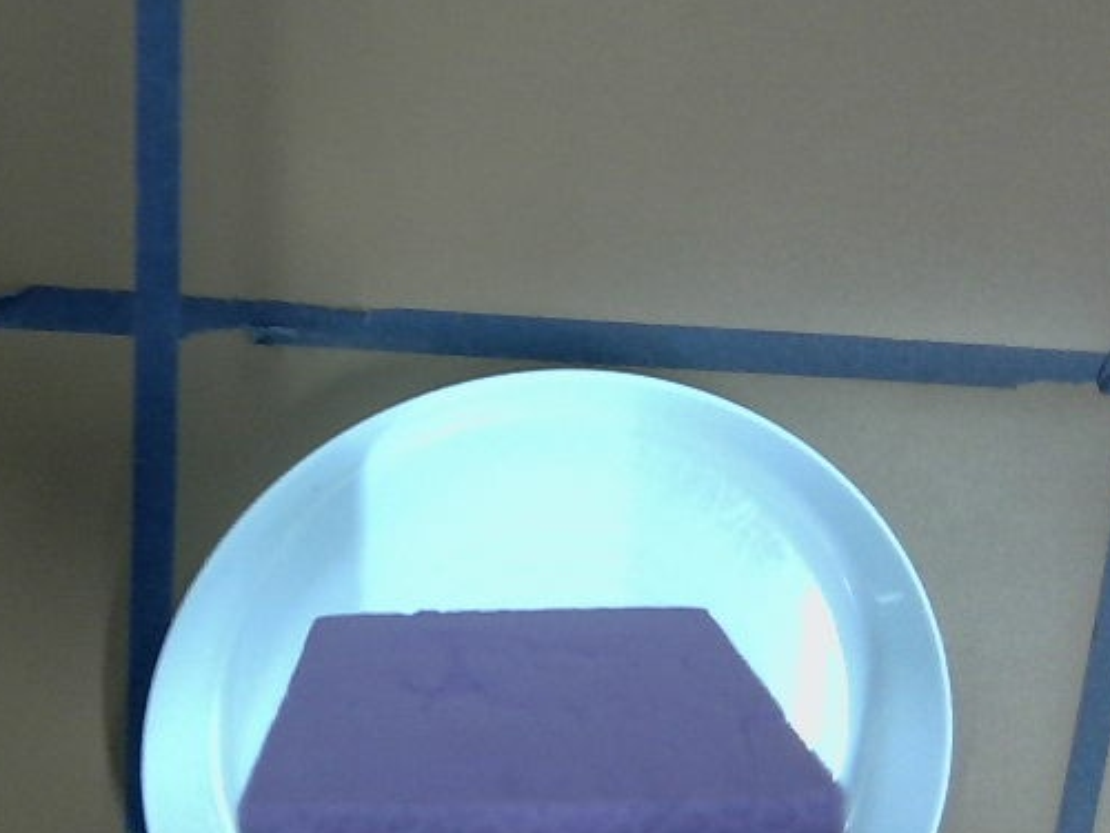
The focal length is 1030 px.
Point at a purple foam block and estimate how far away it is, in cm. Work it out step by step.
Location: (556, 798)
Edge pixels: (245, 797), (838, 797)
Apparent size = 838 − 245 = 593 px
Physical size ≈ 6.5 cm
Distance = focal length × physical size ÷ apparent size = 1030 × 6.5 ÷ 593 = 11.3 cm
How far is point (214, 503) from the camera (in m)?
0.249
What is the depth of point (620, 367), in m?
0.248
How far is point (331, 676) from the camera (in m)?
0.140
